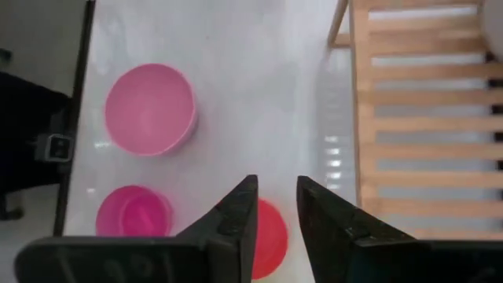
Input: how far left or right do the fingers have to go to be in line with the magenta bowl at (151, 113)
(Unit: millimetres)
Output: 196 to the left
Input: Please estimate how far the magenta bowl at (151, 113) lies ahead of the gripper tips along its pointing axis. (Unit: millimetres)
Output: 351
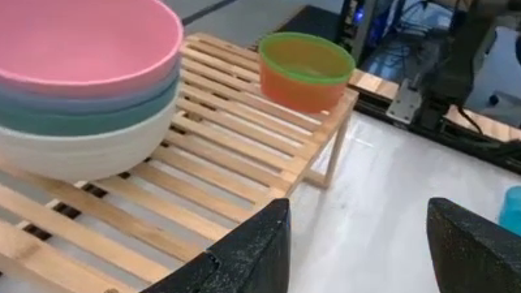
Input: how far left or right do the fingers have to go to be in line with the teal bowl at (41, 123)
(Unit: millimetres)
Output: 190 to the left
Input: Please estimate how far the teal bowl at (41, 123) lies ahead of the gripper tips along its pointing axis. (Unit: millimetres)
Output: 158
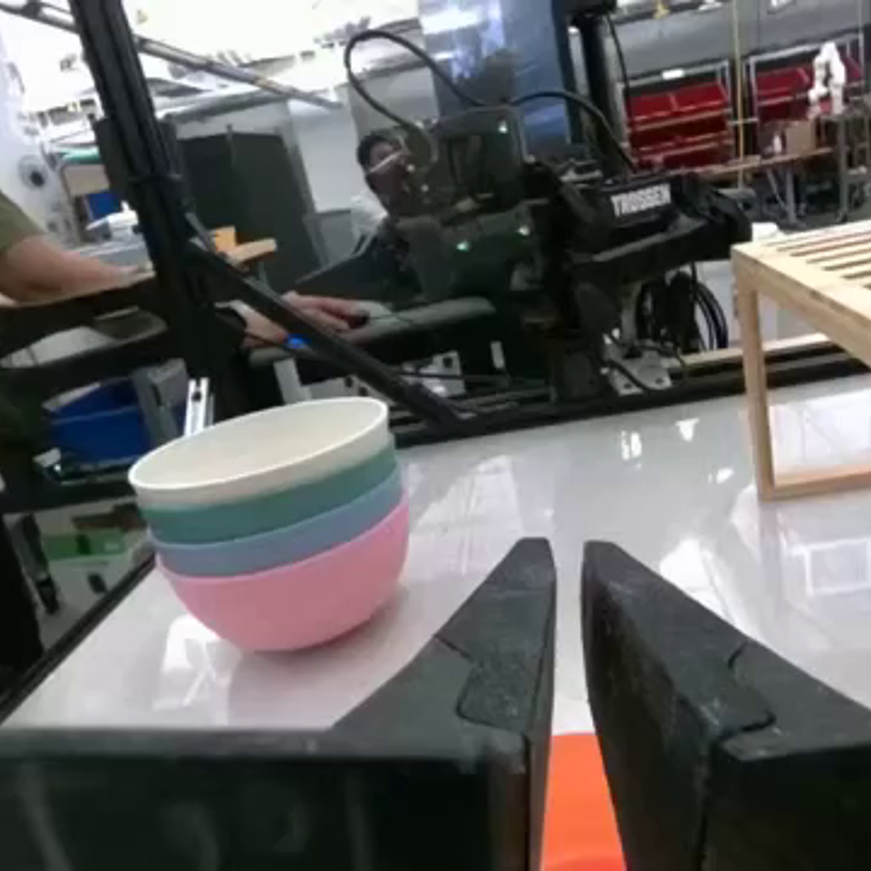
Input: how far left or right do the fingers have to go to be in line with the magenta bowl at (279, 608)
(Unit: millimetres)
Output: 125 to the left
Input: Please estimate how far the teal bowl at (209, 523) lies ahead of the gripper tips along its pointing axis. (Unit: millimetres)
Output: 259
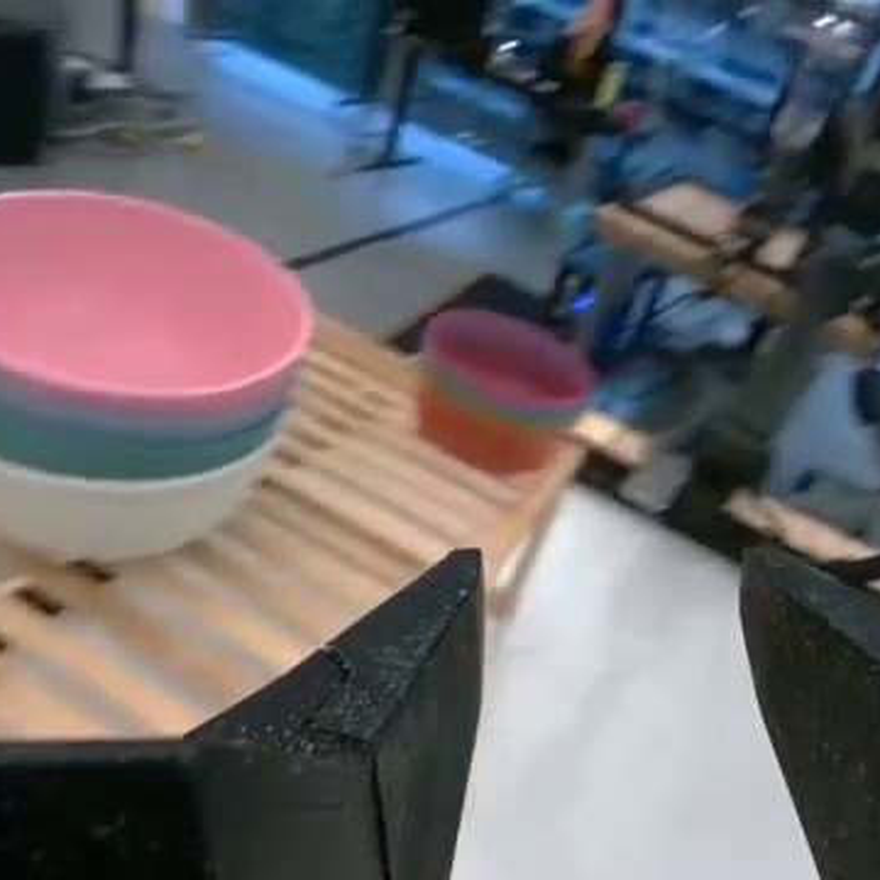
Input: how far left or right do the fingers have to go to be in line with the magenta bowl at (125, 309)
(Unit: millimetres)
Output: 208 to the left
Input: Please estimate how far the teal bowl at (64, 448) lies ahead of the gripper tips along its pointing axis. (Unit: millimetres)
Output: 169
